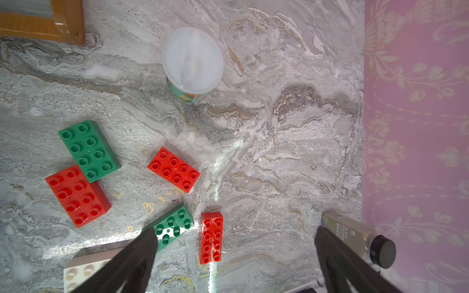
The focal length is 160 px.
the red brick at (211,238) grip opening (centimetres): 3.3
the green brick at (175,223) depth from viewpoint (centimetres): 22.8
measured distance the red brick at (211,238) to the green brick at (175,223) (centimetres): 5.9
